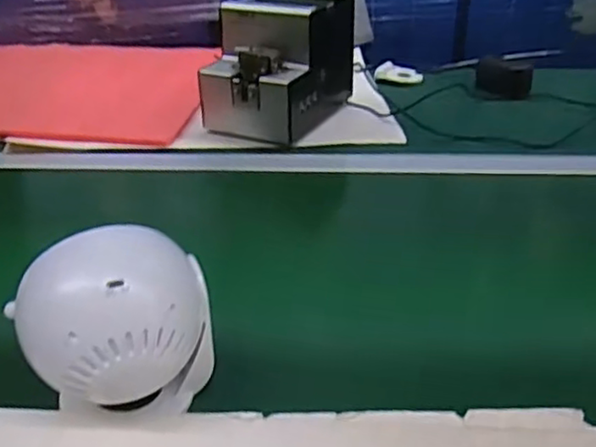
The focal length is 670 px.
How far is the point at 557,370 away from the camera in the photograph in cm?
109.9

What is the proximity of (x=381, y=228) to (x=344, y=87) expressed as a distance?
0.368 metres

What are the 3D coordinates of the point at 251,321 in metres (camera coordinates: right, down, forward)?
(-0.086, 0.181, 1.232)

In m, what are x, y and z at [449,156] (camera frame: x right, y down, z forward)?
(0.178, -0.079, 0.799)

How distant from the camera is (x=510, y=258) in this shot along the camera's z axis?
1162 mm

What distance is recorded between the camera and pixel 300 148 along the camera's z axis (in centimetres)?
81.7

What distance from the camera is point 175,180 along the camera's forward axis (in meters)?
1.212

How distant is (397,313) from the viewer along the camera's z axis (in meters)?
1.233

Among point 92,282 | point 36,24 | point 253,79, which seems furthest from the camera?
point 36,24

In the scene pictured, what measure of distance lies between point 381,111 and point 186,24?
0.433m

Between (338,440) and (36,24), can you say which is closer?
(338,440)

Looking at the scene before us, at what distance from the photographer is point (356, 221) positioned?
4.002ft

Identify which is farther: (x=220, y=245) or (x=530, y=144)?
(x=220, y=245)

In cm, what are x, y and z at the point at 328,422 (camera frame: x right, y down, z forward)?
(1.8, 12.1, 40.7)

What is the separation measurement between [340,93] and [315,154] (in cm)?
14.2

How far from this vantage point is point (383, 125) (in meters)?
0.874

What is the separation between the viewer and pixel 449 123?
0.822 meters

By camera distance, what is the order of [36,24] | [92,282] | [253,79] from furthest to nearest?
1. [36,24]
2. [253,79]
3. [92,282]

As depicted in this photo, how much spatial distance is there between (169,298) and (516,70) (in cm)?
74.6

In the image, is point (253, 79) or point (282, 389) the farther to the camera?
point (282, 389)

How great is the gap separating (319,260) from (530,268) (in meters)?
0.362

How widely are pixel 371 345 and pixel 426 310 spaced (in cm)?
11.9

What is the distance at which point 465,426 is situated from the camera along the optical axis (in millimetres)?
410
